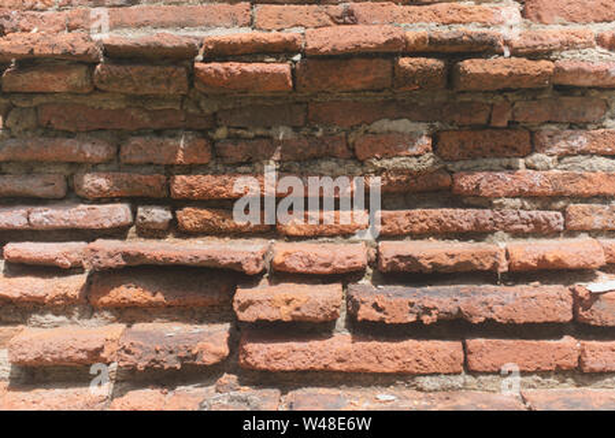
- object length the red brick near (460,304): 0.290 metres
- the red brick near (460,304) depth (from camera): 0.833 metres
